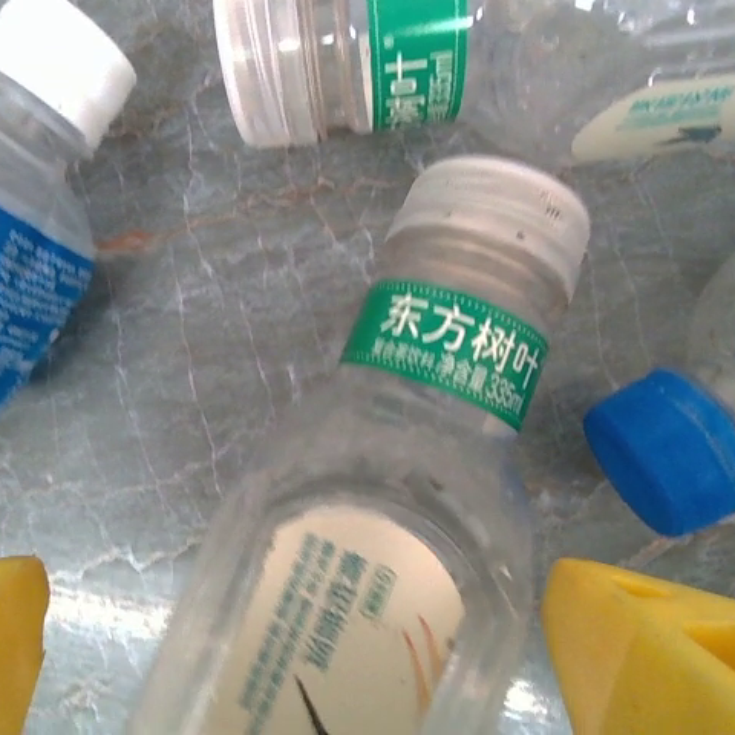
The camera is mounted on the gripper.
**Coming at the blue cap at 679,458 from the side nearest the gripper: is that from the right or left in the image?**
left

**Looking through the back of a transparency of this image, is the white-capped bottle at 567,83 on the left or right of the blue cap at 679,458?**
right

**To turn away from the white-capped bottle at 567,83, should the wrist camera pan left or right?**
left

